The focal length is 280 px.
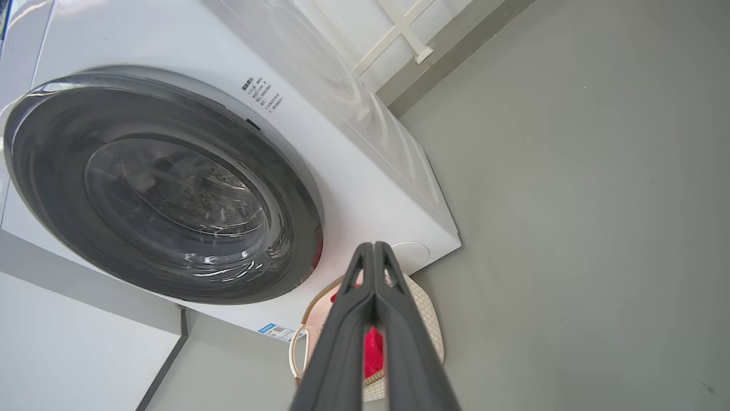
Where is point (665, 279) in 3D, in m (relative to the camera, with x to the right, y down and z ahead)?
(0.387, 0.068, 0.347)

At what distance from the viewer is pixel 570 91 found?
24.38 inches

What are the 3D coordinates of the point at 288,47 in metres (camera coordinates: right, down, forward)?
(-0.121, -0.282, 0.439)

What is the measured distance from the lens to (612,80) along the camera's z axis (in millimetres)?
552

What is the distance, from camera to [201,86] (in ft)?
1.17

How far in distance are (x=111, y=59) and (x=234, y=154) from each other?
0.582 feet

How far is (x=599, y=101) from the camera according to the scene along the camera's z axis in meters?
0.55

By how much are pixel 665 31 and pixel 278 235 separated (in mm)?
854

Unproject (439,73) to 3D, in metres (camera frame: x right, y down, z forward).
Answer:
(0.289, -0.596, 1.095)

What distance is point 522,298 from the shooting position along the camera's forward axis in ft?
1.54

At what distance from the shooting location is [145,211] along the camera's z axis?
0.55m

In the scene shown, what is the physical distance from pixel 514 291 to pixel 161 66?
61.4cm

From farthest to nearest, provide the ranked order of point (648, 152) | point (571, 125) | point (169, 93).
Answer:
point (571, 125) > point (648, 152) > point (169, 93)

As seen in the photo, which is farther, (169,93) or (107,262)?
(107,262)

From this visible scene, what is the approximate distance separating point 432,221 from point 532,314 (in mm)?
225

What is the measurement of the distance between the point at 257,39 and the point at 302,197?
215mm

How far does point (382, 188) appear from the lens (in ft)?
1.57

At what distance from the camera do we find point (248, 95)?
366 mm

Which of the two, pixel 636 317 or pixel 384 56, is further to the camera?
pixel 384 56

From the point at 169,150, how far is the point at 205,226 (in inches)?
7.89

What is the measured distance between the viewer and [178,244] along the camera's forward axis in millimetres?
593

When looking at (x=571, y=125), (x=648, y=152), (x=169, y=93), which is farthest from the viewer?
(x=571, y=125)

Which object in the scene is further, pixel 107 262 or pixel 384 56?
pixel 384 56
